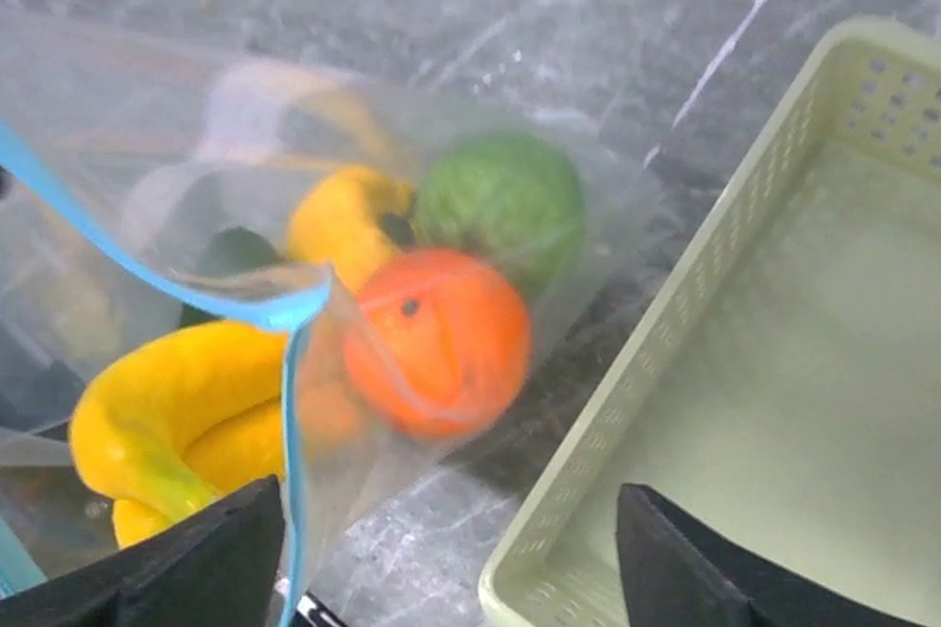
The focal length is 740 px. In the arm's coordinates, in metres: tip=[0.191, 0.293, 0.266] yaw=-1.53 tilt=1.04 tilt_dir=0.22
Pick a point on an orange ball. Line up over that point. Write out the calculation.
Orange ball: pixel (437, 353)
Spot straight below the gripper: (613, 505)
Error right in the picture ≈ -0.044 m
Error up in the picture ≈ 0.055 m
Picture right, in the arm's axes = (cos(yaw), sin(yaw)) = (cos(-1.53), sin(-1.53)) = (0.041, -0.999)
Picture up, in the arm's axes = (-sin(yaw), cos(yaw)) = (0.999, 0.041)
Move = error right · picture right + error up · picture up = -0.044 · (0.041, -0.999) + 0.055 · (0.999, 0.041) = (0.053, 0.046) m
Target = tip + move = (0.191, 0.293) + (0.053, 0.046) = (0.244, 0.339) m
Length of the move = √(0.053² + 0.046²) = 0.070 m
Lined up to begin with (within 0.02 m)? 0.070 ≥ 0.02, so no
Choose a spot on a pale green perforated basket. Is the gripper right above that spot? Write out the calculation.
Pale green perforated basket: pixel (894, 391)
Spot straight below the gripper: (613, 505)
Error right in the picture ≈ 0.137 m
Error up in the picture ≈ 0.054 m
Picture right, in the arm's axes = (cos(yaw), sin(yaw)) = (cos(-1.53), sin(-1.53)) = (0.041, -0.999)
Picture up, in the arm's axes = (-sin(yaw), cos(yaw)) = (0.999, 0.041)
Move = error right · picture right + error up · picture up = 0.137 · (0.041, -0.999) + 0.054 · (0.999, 0.041) = (0.060, -0.135) m
Target = tip + move = (0.191, 0.293) + (0.060, -0.135) = (0.251, 0.158) m
Length of the move = √(0.060² + (-0.135)²) = 0.148 m
Lined up (within 0.02 m)? 0.148 ≥ 0.02, so no
